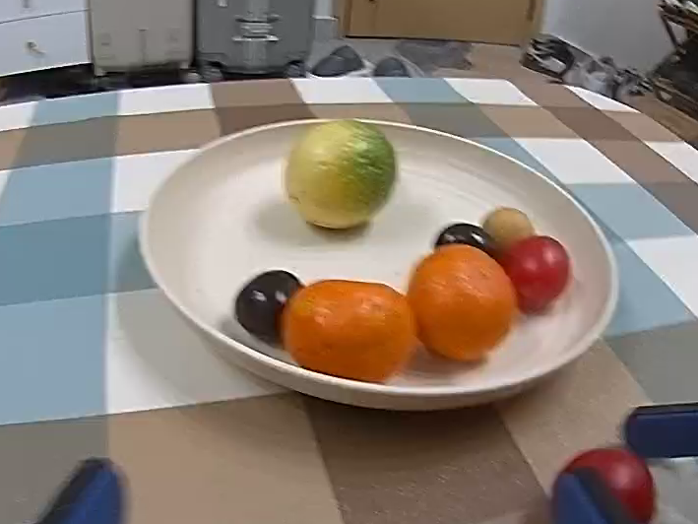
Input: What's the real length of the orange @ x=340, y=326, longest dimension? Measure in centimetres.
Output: approximately 4.2 centimeters
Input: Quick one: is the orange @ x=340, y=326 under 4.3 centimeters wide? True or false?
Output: true
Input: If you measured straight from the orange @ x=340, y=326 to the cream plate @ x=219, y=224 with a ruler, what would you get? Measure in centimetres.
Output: approximately 11.5 centimeters
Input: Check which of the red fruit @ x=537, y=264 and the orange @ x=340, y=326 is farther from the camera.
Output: the red fruit
